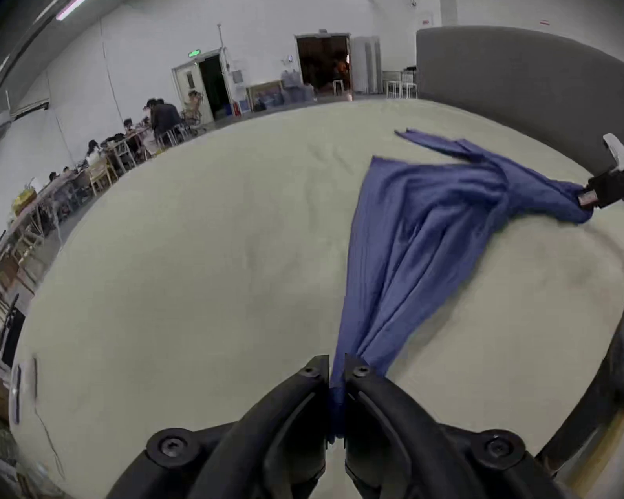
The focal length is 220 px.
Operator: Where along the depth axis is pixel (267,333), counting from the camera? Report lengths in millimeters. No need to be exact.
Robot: The estimated depth of pixel (267,333) from the camera is 188 millimetres.
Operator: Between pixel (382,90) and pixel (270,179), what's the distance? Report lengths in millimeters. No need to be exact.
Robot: Pixel (270,179) lies at a distance from pixel (382,90) of about 6944 millimetres.
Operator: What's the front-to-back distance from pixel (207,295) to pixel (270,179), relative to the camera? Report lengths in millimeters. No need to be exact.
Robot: The front-to-back separation from pixel (207,295) back to pixel (270,179) is 187 millimetres.
